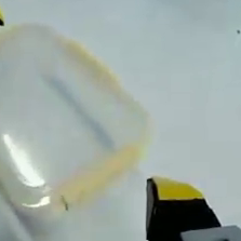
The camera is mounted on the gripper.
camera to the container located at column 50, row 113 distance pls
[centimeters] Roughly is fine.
23
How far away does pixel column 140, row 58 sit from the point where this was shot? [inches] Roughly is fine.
12
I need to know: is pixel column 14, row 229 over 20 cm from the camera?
No
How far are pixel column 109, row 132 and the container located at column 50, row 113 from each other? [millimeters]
65
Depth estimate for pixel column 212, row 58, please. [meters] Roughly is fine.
0.35
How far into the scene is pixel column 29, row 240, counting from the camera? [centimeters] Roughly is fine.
15
